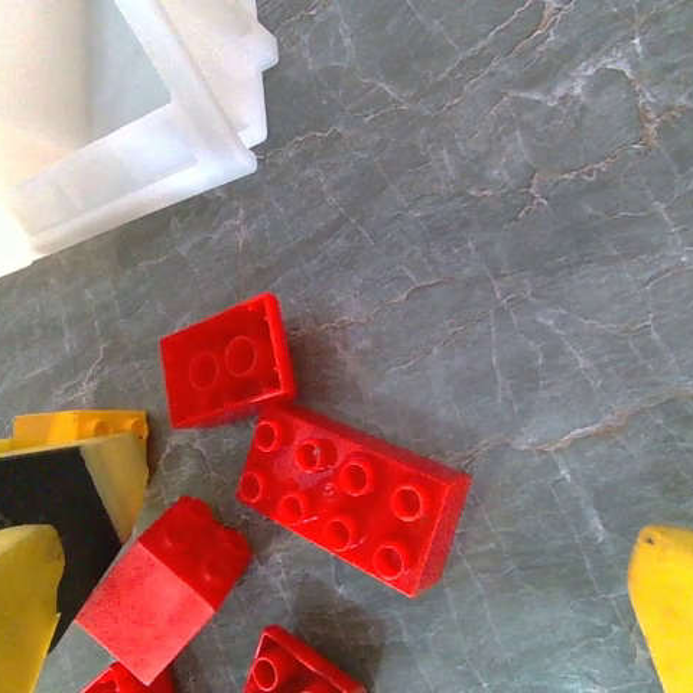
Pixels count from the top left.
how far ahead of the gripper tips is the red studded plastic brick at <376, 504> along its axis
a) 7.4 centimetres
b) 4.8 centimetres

b) 4.8 centimetres

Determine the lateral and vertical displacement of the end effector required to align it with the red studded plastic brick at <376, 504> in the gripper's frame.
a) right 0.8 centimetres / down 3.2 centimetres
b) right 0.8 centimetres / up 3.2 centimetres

a) right 0.8 centimetres / down 3.2 centimetres

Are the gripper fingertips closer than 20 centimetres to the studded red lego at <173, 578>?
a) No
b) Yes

b) Yes

